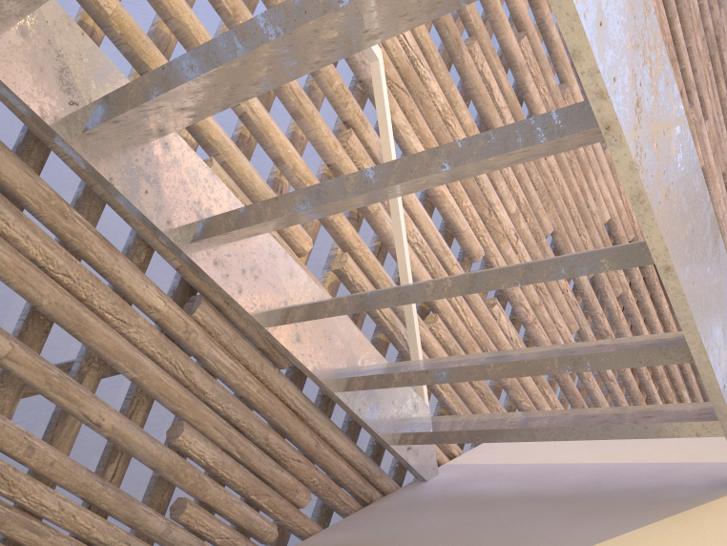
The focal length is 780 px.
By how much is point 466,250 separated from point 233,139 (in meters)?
0.54

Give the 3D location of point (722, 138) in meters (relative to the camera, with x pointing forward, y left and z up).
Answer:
(2.95, -1.15, 0.38)

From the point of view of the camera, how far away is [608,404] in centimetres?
211

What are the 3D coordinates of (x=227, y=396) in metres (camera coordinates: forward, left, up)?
(1.05, 0.18, -0.15)

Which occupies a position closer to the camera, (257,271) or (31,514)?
(31,514)

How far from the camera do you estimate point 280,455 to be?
112cm

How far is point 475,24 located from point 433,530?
0.97 m

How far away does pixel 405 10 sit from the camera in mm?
745

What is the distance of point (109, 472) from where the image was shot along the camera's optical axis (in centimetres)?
96

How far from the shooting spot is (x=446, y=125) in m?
1.59

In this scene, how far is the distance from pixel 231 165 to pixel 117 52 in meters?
2.12

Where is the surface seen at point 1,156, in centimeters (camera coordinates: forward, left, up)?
(88, 36, 11)

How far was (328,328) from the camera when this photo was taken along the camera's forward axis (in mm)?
1189

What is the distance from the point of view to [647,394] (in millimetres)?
2395

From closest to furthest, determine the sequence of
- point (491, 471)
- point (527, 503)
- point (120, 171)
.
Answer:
1. point (120, 171)
2. point (527, 503)
3. point (491, 471)

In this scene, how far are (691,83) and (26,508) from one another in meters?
2.40

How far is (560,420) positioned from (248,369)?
0.45 meters

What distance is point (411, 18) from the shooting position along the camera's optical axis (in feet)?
2.52

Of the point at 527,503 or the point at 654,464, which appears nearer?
the point at 527,503

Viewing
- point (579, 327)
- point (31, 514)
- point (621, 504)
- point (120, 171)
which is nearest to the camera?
point (31, 514)

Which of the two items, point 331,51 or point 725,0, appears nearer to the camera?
point 331,51

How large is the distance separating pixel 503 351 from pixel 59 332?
1.99m

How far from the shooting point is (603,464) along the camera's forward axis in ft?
4.11
